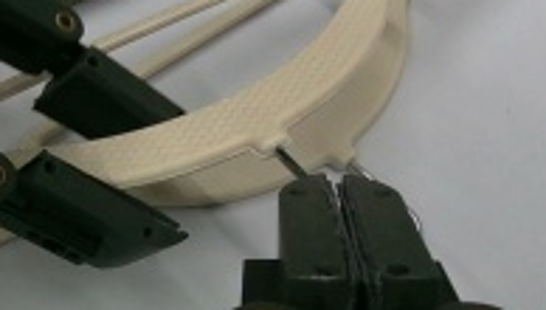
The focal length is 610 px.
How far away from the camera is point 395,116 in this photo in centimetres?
19.9

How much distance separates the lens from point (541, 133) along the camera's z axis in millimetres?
194

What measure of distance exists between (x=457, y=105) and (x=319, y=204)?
0.120 m

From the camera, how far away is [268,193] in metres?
0.184

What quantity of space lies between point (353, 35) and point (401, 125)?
0.041 meters

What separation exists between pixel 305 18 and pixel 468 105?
6.7cm

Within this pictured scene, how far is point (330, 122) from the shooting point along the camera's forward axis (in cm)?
19.3

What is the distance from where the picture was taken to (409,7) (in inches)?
8.94

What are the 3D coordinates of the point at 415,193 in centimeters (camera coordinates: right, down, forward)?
(4.3, 1.2, 18.3)

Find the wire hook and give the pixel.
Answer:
(361, 173)

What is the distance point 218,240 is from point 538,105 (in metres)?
0.113

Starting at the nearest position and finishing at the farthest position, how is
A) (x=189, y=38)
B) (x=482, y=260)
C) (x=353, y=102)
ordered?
(x=482, y=260) → (x=353, y=102) → (x=189, y=38)

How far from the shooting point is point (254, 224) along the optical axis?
178mm

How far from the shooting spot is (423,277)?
7.5 centimetres

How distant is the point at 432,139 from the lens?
194 mm

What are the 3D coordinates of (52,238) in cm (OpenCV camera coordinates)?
(-5.1, 1.9, 14.1)

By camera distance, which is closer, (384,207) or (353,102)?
(384,207)

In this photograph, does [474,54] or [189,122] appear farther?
[474,54]
